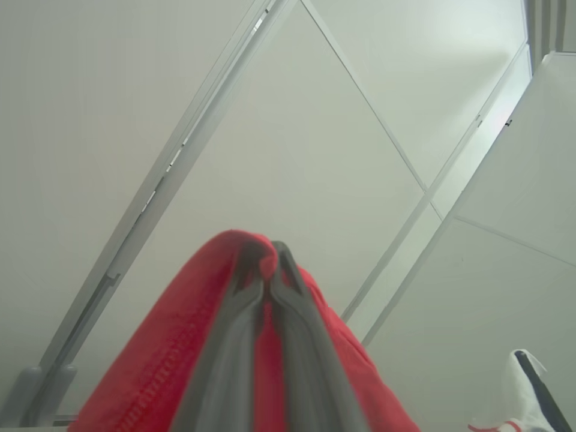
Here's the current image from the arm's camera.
Q1. Where along the depth axis is the surface at <284, 150>, counting from the camera?
A1. 77.3 cm

Q2. Judging by depth only, is the surface at <213, 135> nearer to the viewer than the surface at <449, 150>? True or false?
A2. True

Q3. How far away from the viewer does the surface at <203, 79> sit?
A3. 57.5 cm

Q4. how far is it the surface at <449, 150> to the surface at <203, 79>
A4. 113.6 cm

Q5. Give me the range from the camera to the surface at <552, 279>.
A5. 93.9 cm

Q6. How far away does the surface at <27, 339> sit from the point where this was shot?
A6. 55.6 cm

Q7. Based on this photo, what's the distance between the surface at <213, 135> and the surface at <27, 339>?
A7. 56.6 cm

